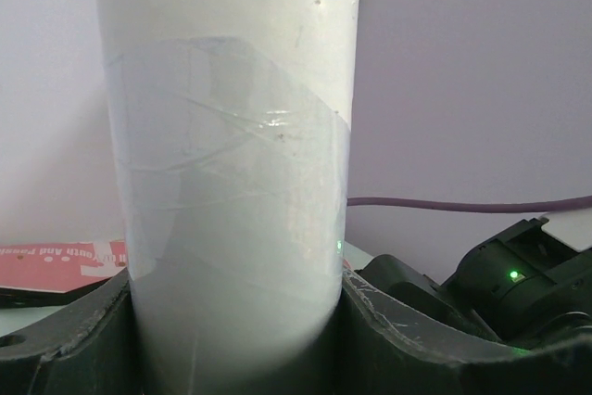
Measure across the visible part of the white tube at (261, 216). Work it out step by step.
Real size ≈ 5.0 cm
Edges: (125, 216), (343, 216)
Size in pixels = 343 − 125 = 218 px
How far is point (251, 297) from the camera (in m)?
0.085
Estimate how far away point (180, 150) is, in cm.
7.7
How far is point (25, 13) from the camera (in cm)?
54.3
